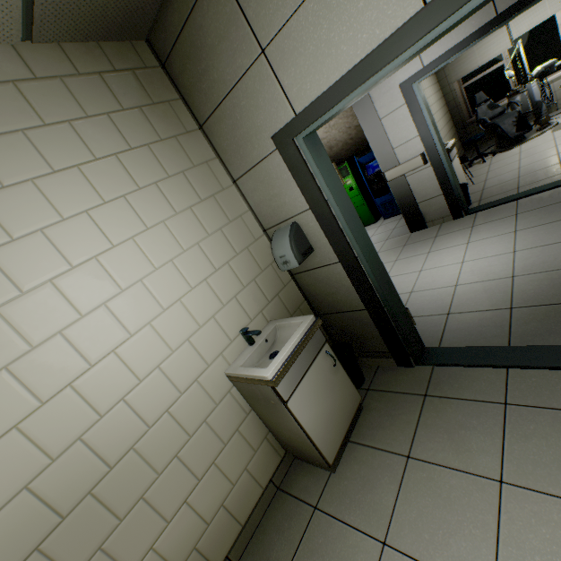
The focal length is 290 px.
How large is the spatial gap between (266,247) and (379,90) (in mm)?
3383

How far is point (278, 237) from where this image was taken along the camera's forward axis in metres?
2.36

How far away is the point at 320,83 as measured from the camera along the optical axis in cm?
167

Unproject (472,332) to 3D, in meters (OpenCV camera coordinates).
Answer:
(1.66, 0.45, 2.46)

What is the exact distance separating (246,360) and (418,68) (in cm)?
439

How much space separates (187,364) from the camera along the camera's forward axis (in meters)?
1.93

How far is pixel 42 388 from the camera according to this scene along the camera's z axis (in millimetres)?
1437

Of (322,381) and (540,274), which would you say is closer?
(322,381)

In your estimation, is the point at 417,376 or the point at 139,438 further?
the point at 417,376

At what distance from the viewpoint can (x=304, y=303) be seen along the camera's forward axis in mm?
2791

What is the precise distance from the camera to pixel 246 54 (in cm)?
181

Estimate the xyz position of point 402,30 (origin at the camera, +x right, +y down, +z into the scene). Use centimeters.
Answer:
(57, -116, 132)

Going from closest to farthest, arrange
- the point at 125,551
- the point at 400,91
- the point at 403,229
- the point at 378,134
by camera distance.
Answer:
the point at 125,551 < the point at 400,91 < the point at 378,134 < the point at 403,229

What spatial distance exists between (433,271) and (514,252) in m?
0.83

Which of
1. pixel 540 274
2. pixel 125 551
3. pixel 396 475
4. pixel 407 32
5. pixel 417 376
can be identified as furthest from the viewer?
pixel 540 274

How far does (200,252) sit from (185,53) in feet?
4.62

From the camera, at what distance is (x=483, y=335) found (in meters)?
2.37

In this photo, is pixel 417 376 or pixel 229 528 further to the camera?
pixel 417 376

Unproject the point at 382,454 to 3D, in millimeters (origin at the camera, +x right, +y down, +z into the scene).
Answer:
(706, 1208, 1980)

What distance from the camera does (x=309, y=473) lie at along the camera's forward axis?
2162 mm

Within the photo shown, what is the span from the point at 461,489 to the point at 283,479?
1251 millimetres

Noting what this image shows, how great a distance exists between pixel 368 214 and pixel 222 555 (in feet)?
21.2

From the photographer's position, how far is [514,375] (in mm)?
1948
